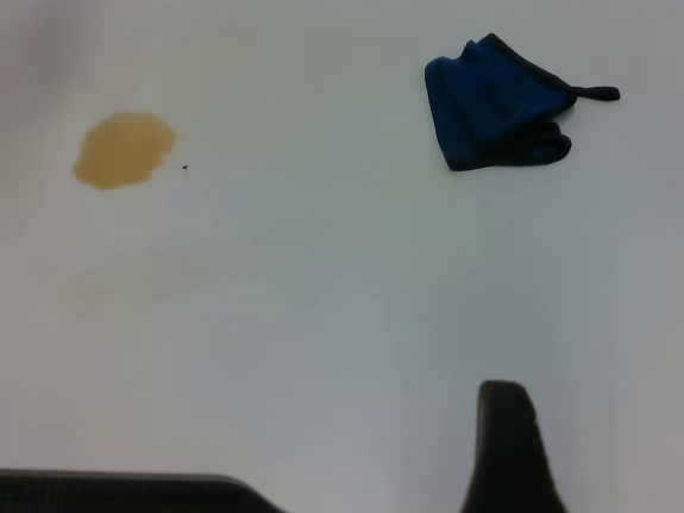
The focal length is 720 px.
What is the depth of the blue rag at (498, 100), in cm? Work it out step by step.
True size: about 16.1 cm
Endpoints: (430, 105), (619, 92)
Apparent size = sqrt((619 - 430)^2 + (105 - 92)^2) = 189 px
Depth = focal length * true size / apparent size = 720 * 16.1 / 189 = 61.3 cm
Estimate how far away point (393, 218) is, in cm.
56.3
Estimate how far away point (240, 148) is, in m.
0.61
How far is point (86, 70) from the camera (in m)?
0.66
